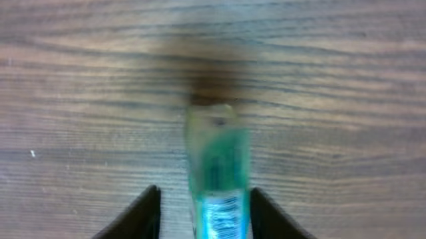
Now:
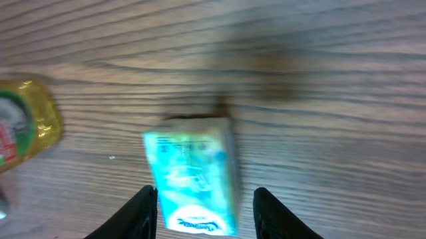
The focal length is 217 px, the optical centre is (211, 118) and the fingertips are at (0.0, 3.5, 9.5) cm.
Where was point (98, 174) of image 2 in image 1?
[13, 173]
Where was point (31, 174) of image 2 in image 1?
out of view
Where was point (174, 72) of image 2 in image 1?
[110, 55]
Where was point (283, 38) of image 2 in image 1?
[224, 27]
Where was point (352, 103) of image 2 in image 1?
[285, 92]
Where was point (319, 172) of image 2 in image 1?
[258, 159]
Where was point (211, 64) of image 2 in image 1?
[152, 48]
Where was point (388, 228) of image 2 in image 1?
[315, 207]
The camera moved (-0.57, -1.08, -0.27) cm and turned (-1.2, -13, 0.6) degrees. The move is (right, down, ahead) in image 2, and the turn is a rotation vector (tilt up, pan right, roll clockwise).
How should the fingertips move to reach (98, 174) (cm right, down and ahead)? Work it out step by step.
Match in image 1: (13, 173)
Lens distortion: small
With the camera's turn undone = (13, 173) rotated by (1.2, 13, -0.6) degrees = (90, 162)
Parallax in y = 162 - 174 = -12 px
Pixels from centre = 162 - 118 = 44 px
Depth = (focal length × move down - pixels from centre × move ahead) / parallax = (217 × (-1.08) - 44 × (-0.27)) / (-12) = (-234.36 - (-11.88)) / (-12) = -222.48 / (-12) = 18.5 cm
Right of the camera = (x - centre x) × depth / focal length = (98 - 211) × 18.5 / 217 = -9.6 cm
Down from the camera = (y - centre y) × depth / focal length = (174 - 118) × 18.5 / 217 = 4.8 cm
From the fingertips = (right, down, depth) - fingertips = (-9.6, 4.8, 18.5) - (0.0, 3.5, 9.5) = (-9.6, 1.3, 9.0) cm
Between the fingers? no
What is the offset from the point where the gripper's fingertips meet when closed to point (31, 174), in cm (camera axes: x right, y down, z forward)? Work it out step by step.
Match in image 1: out of view, so can't triangulate
Depth by eye ≈ 20.5 cm
Right of the camera ≈ -17.2 cm
Down from the camera ≈ 5.4 cm
From the fingertips = (right, down, depth) - fingertips = (-17.2, 5.4, 20.5) - (0.0, 3.5, 9.5) = (-17.2, 1.9, 11.0) cm
Between the fingers? no
